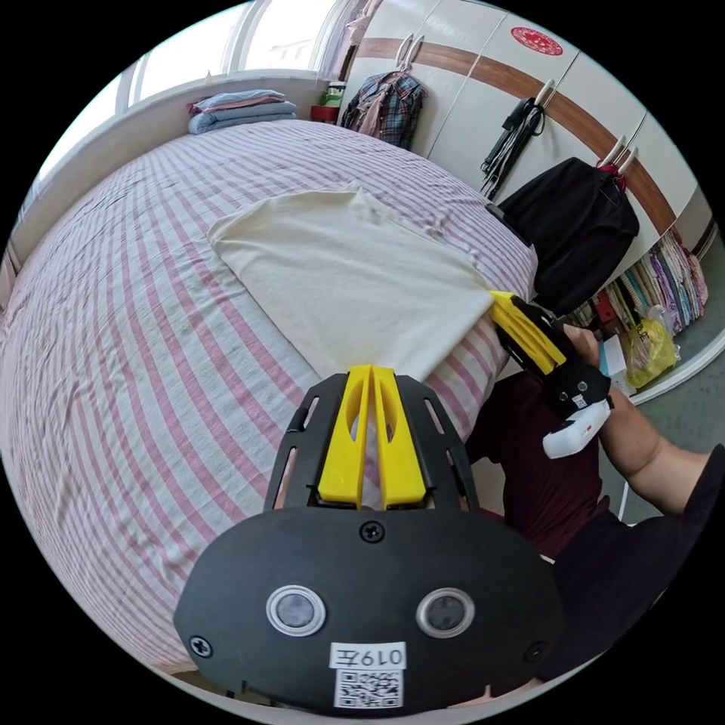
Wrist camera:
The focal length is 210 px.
depth at the spot at (254, 289):
26.8cm
the spot at (185, 419) depth estimate:
19.3cm
the spot at (392, 234) depth:
36.0cm
closest between the spot at (301, 266) and the spot at (438, 182):
the spot at (301, 266)
camera-to-spot at (206, 303) distance:
25.3cm
the spot at (233, 368) depth value:
23.2cm
